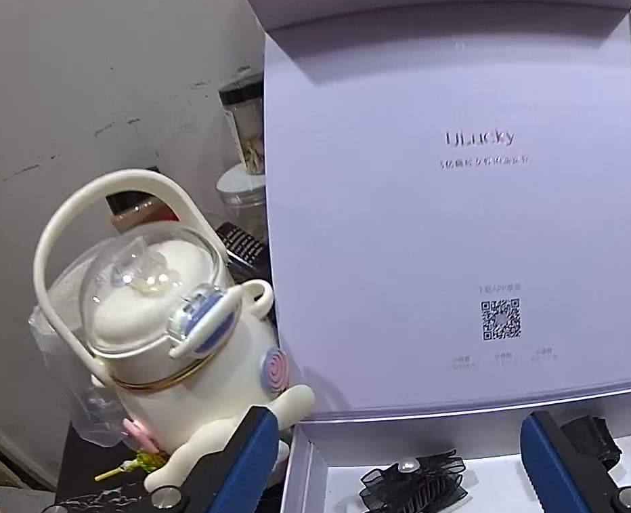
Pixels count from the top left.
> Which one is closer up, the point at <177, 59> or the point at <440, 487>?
The point at <440, 487>.
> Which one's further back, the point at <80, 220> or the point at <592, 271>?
The point at <80, 220>.
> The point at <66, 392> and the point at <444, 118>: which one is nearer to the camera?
The point at <444, 118>.
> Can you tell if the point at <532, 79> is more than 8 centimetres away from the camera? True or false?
True.
